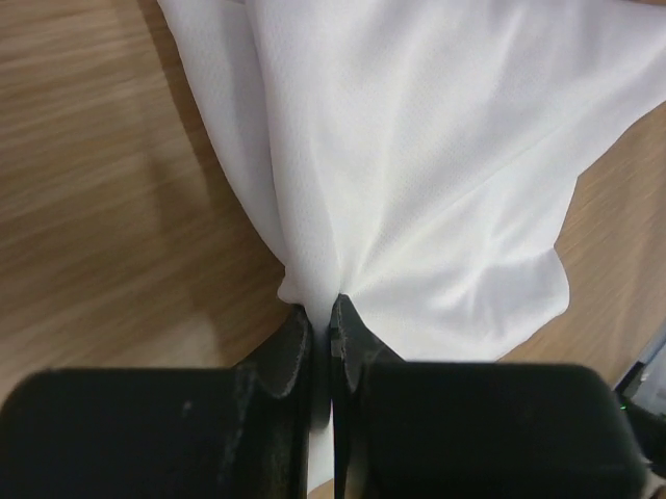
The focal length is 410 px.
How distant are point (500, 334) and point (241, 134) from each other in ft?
0.561

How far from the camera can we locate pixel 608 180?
322 mm

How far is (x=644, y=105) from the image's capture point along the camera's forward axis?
25.1 cm

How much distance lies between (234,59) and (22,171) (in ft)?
0.203

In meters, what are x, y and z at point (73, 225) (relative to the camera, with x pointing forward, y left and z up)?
(0.109, 0.070, 0.007)

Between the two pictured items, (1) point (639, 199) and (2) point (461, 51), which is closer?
(2) point (461, 51)

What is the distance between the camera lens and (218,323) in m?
0.147

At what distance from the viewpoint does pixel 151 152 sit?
115 millimetres

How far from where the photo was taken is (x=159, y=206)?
12.2 cm

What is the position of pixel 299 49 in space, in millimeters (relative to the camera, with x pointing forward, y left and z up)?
(122, 10, 61)

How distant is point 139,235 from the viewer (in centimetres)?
12.1

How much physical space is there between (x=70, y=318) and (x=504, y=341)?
0.201 m

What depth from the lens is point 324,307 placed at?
13.7cm

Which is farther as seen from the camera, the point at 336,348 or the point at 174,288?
the point at 174,288

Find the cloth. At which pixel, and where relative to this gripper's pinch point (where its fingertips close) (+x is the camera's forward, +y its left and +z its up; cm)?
(437, 156), offset (1.9, -4.6, 5.8)

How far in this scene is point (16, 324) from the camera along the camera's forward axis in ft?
0.357

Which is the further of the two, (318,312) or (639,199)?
(639,199)
